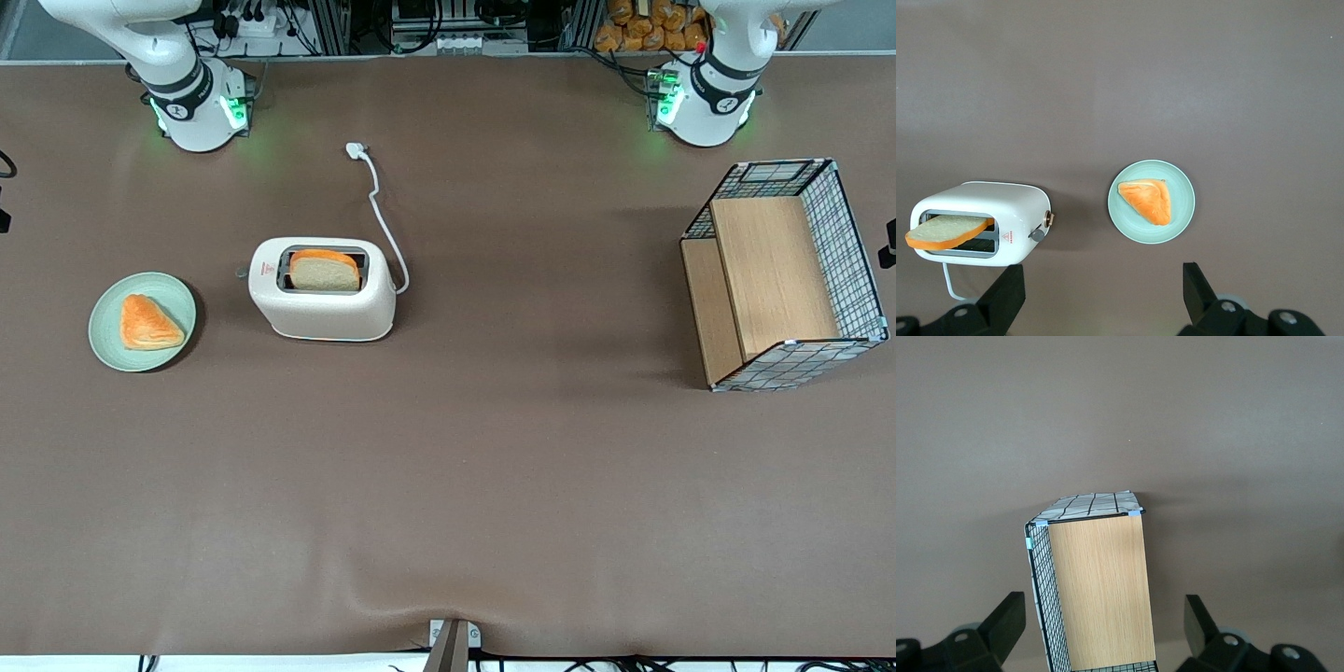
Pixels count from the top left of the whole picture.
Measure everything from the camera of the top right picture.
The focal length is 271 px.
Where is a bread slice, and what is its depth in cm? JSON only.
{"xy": [948, 232], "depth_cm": 44.8}
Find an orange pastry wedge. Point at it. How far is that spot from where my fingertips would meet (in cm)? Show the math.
Where the fingertips would meet: at (1106, 261), depth ≈ 15.5 cm
Orange pastry wedge: at (1147, 200), depth ≈ 59.6 cm
Ahead = object depth − fingertip depth = 59.6 − 15.5 = 44.1 cm
Right of the fingertips ≈ 6.4 cm
Down from the fingertips ≈ 1.7 cm
Distance = √(ahead² + right² + down²) = √(44.1² + 6.4² + 1.7²) = 44.6 cm
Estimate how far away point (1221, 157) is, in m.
0.62
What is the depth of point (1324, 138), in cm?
61.0
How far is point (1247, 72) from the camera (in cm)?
59.5
